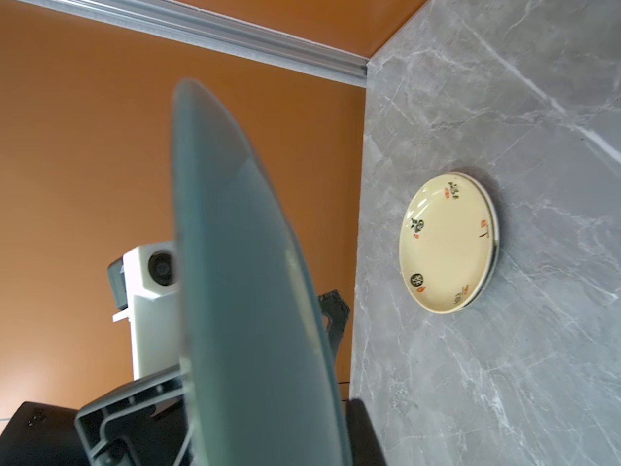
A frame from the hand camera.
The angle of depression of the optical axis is 18 degrees.
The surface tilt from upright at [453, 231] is 87 degrees.
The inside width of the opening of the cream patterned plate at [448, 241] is 14 cm.
